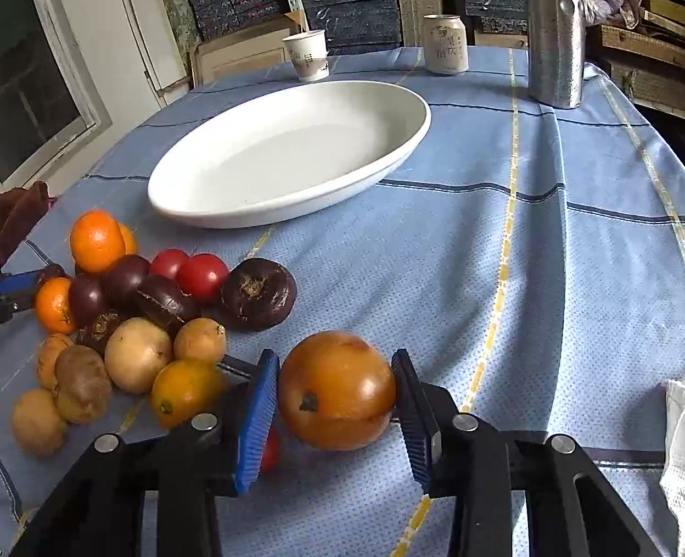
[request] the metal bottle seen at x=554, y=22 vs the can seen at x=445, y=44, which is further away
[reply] the can
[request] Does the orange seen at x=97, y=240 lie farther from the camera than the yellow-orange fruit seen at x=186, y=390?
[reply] yes
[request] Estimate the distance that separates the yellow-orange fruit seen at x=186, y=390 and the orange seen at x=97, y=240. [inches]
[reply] ~5.6 inches
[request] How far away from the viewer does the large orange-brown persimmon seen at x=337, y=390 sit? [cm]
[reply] ~9.9 centimetres
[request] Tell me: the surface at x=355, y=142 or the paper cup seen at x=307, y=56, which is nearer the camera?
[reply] the surface at x=355, y=142
